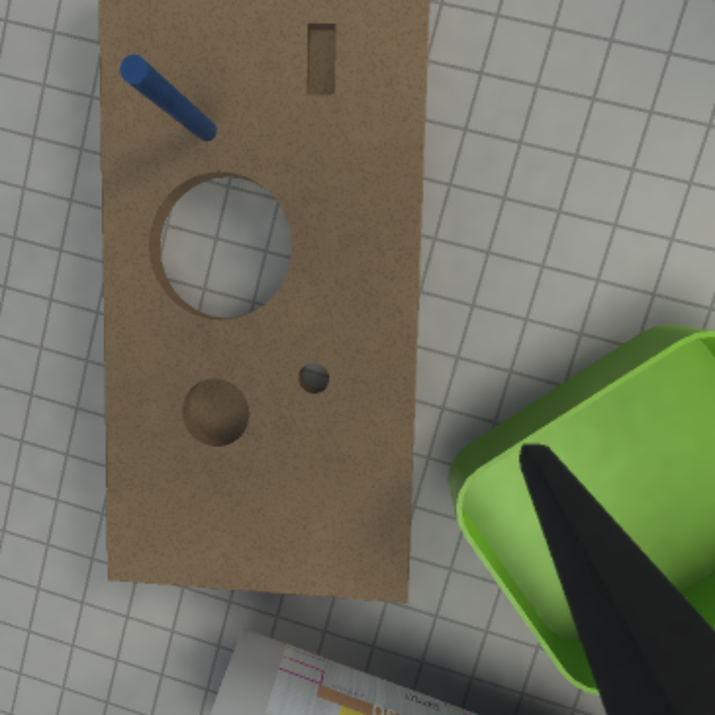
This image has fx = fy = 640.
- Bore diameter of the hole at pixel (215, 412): 23 millimeters
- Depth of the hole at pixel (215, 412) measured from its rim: 8 millimeters
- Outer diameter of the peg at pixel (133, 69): 7 millimeters
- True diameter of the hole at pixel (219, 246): 48 millimeters
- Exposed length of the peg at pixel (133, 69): 59 millimeters
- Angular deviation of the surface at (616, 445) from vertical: 90 deg
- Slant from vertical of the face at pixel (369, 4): 90 deg
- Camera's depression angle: 83 deg
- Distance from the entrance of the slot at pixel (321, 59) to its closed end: 5 millimeters
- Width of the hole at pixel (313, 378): 10 millimeters
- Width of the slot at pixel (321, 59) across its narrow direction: 9 millimeters
